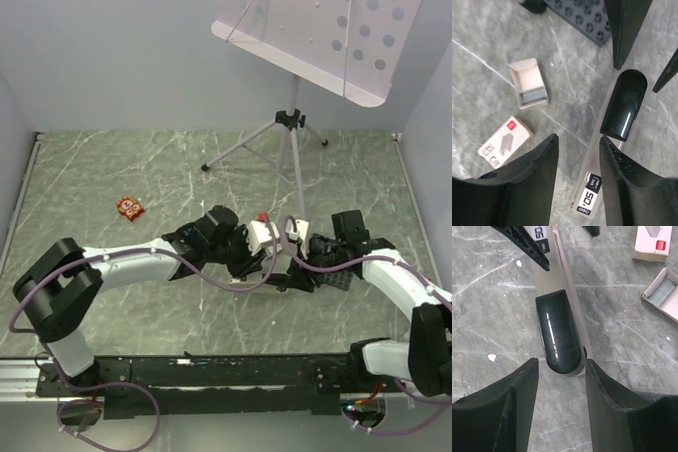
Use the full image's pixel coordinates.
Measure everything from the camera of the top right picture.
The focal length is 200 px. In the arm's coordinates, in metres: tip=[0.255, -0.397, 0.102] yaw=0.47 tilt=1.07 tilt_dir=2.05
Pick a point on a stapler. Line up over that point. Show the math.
Stapler: pixel (622, 104)
Spot straight below the gripper: (583, 142)
Gap right in the picture ≈ 0.036 m
Gap up in the picture ≈ 0.030 m
Picture right, in the arm's axes = (cos(yaw), sin(yaw)) = (cos(0.47), sin(0.47)) = (0.892, 0.453)
Picture up, in the arm's axes = (-sin(yaw), cos(yaw)) = (-0.453, 0.892)
Move = gap right × picture right + gap up × picture up = 0.036 × (0.892, 0.453) + 0.030 × (-0.453, 0.892) = (0.019, 0.043) m
New position = tip + move = (0.255, -0.397) + (0.019, 0.043) = (0.274, -0.354) m
Distance to move = √(0.019² + 0.043²) = 0.047 m
Lined up to begin with (within 0.02 m)? 0.047 ≥ 0.02, so no
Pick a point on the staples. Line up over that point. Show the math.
Staples: pixel (532, 96)
Spot straight below the gripper: (583, 142)
Gap right in the picture ≈ -0.058 m
Gap up in the picture ≈ 0.051 m
Picture right, in the arm's axes = (cos(yaw), sin(yaw)) = (cos(0.47), sin(0.47)) = (0.892, 0.453)
Picture up, in the arm's axes = (-sin(yaw), cos(yaw)) = (-0.453, 0.892)
Move = gap right × picture right + gap up × picture up = -0.058 × (0.892, 0.453) + 0.051 × (-0.453, 0.892) = (-0.075, 0.019) m
New position = tip + move = (0.255, -0.397) + (-0.075, 0.019) = (0.180, -0.378) m
Distance to move = √((-0.075)² + 0.019²) = 0.077 m
Lined up to begin with (within 0.02 m)? 0.077 ≥ 0.02, so no
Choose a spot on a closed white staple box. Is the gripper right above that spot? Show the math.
Closed white staple box: pixel (504, 141)
Spot straight below the gripper: (583, 142)
Gap right in the picture ≈ -0.082 m
Gap up in the picture ≈ -0.001 m
Picture right, in the arm's axes = (cos(yaw), sin(yaw)) = (cos(0.47), sin(0.47)) = (0.892, 0.453)
Picture up, in the arm's axes = (-sin(yaw), cos(yaw)) = (-0.453, 0.892)
Move = gap right × picture right + gap up × picture up = -0.082 × (0.892, 0.453) + (-0.001) × (-0.453, 0.892) = (-0.073, -0.038) m
New position = tip + move = (0.255, -0.397) + (-0.073, -0.038) = (0.182, -0.435) m
Distance to move = √((-0.073)² + (-0.038)²) = 0.082 m
Lined up (within 0.02 m)? 0.082 ≥ 0.02, so no
